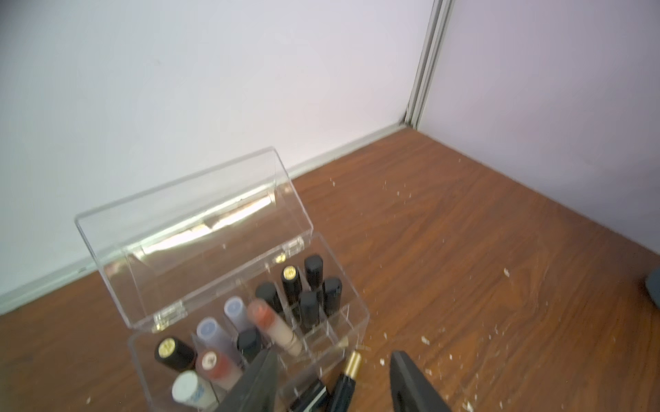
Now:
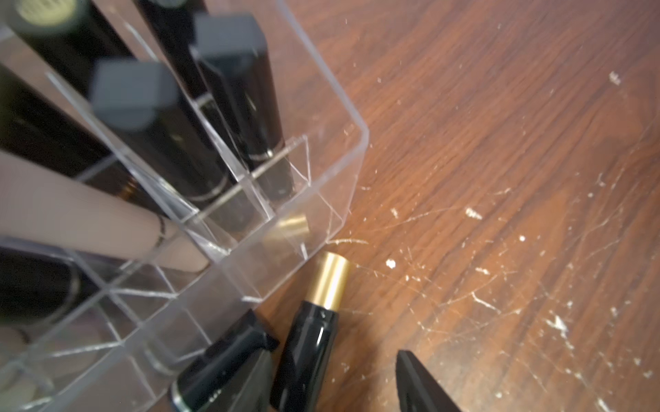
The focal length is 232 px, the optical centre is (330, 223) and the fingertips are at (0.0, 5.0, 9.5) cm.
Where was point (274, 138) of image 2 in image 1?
[337, 308]
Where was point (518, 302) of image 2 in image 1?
[447, 392]
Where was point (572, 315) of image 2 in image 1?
[476, 403]
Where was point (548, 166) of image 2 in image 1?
[466, 318]
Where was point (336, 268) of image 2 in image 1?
[355, 358]
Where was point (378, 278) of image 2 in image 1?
[376, 369]
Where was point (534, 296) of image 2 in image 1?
[456, 390]
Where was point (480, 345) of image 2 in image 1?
out of view
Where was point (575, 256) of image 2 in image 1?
[480, 370]
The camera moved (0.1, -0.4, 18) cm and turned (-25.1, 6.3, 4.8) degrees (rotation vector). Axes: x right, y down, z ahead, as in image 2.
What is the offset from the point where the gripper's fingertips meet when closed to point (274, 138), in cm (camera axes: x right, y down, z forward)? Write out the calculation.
In image 1: (337, 308)
Lens distortion: small, but non-square pixels can throw off triangulation
Depth ≈ 8.8 cm
Right of the camera ≈ -2.1 cm
Down from the camera ≈ -3.0 cm
From the fingertips = (right, down, depth) - fingertips = (-2.1, -3.0, 8.8) - (0.0, 5.0, 9.5) = (-2.1, -8.0, -0.7) cm
If I closed now, would that point be between the fingertips? no
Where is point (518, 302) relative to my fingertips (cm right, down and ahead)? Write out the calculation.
In image 1: (447, 392)
Lens distortion: small
Corrected for the turn = (447, 392) rotated by (25.1, -6.3, -4.8) degrees = (407, 257)
Parallax in x = 407 - 518 = -111 px
Pixels from centre = 407 - 330 = 77 px
Depth = (focal length × move right - pixels from centre × move ahead) / parallax = (232 × 0.1 - 77 × 18) / (-111) = (23.2 - 1386) / (-111) = -1362.8 / (-111) = 12.3 cm
Right of the camera ≈ 10.0 cm
Down from the camera ≈ 3.9 cm
From the fingertips = (right, down, depth) - fingertips = (10.0, 3.9, 12.3) - (0.0, 5.0, 9.5) = (10.0, -1.1, 2.8) cm
If I closed now, would that point be between the fingertips? no
